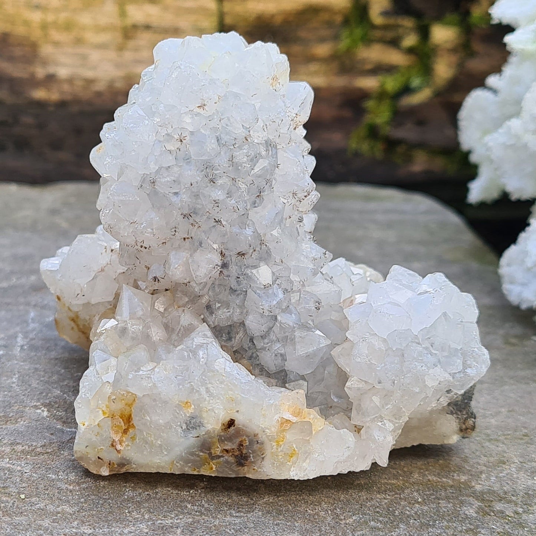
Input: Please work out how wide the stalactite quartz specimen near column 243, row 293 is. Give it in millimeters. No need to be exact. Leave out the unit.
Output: 73
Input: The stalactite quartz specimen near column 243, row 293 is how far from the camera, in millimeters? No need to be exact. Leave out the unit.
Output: 176
